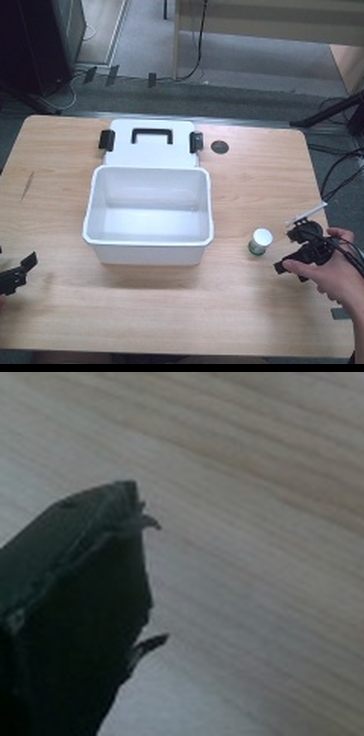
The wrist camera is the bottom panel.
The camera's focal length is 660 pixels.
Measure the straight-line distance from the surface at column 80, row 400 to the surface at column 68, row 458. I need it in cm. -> 1.1
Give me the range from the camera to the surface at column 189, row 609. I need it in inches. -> 5.2
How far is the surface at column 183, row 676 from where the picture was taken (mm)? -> 136
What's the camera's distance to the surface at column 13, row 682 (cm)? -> 7.1
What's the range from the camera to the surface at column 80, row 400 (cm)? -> 12.8
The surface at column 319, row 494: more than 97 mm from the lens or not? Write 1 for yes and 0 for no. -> 1
